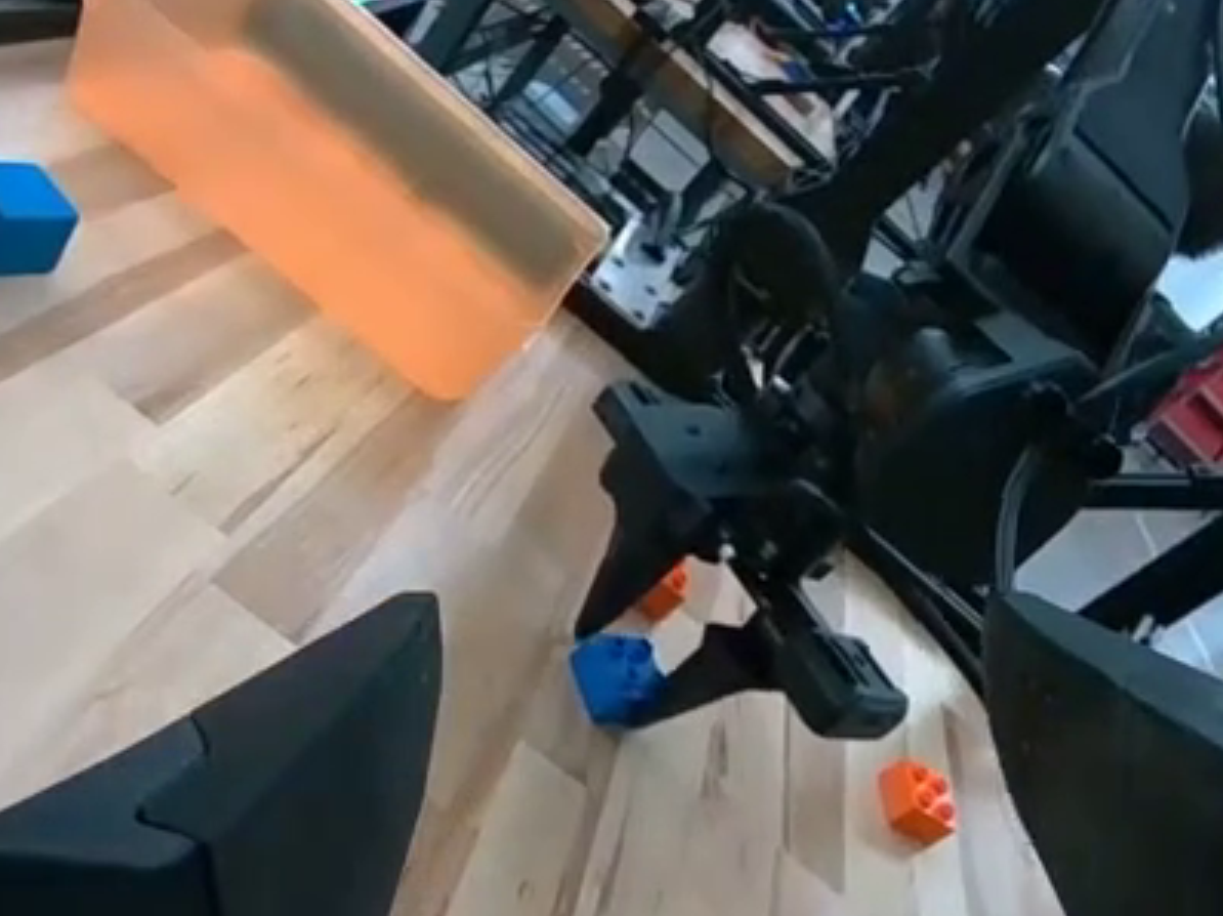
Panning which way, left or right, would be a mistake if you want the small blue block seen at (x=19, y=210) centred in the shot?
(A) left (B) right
(B) right
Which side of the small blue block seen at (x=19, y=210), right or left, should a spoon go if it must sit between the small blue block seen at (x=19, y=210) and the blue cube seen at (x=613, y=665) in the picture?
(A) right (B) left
(A) right
